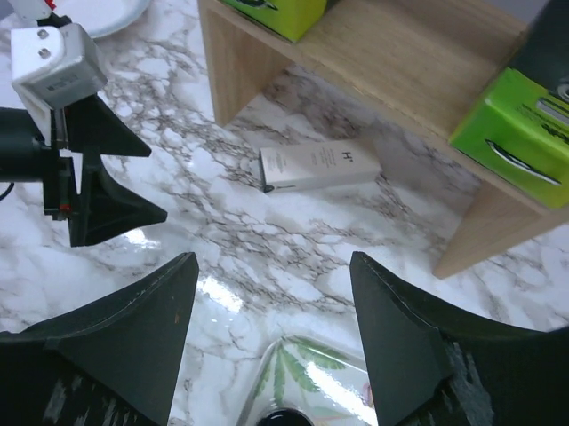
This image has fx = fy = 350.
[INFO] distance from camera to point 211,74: 444 millimetres
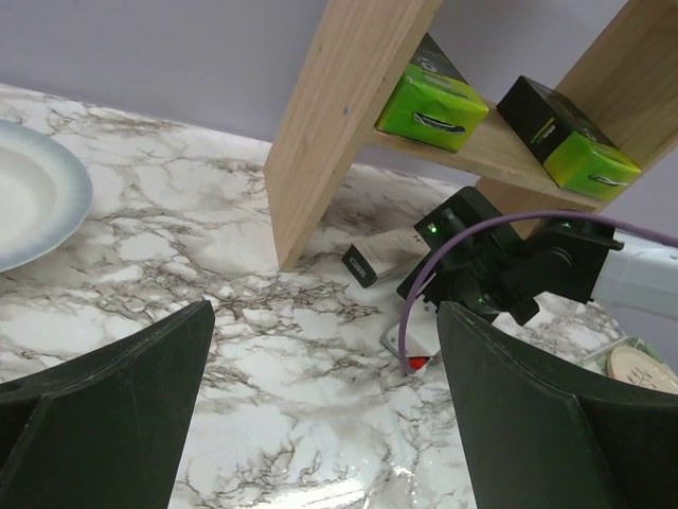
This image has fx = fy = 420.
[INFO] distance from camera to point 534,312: 404 millimetres
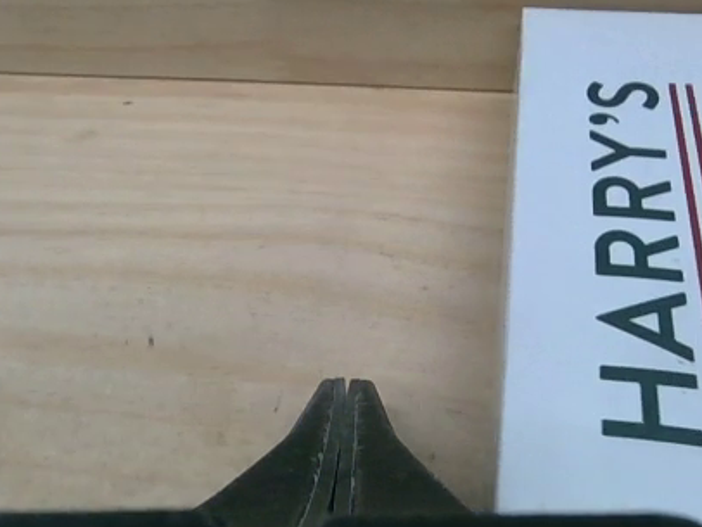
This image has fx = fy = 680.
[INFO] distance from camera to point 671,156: 148 millimetres
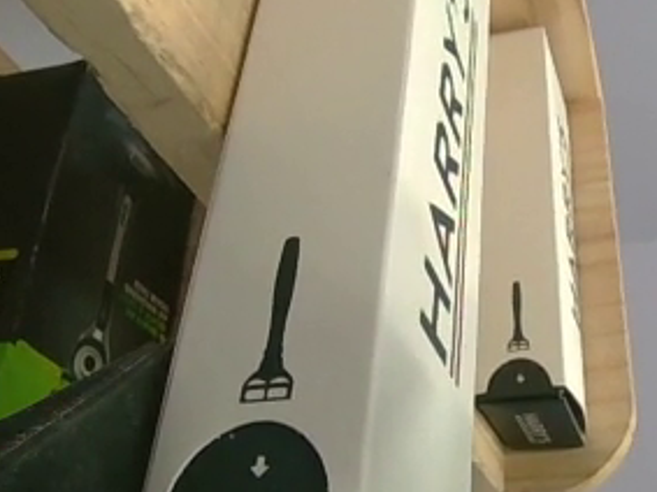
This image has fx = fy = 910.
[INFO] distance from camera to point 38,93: 415 millimetres
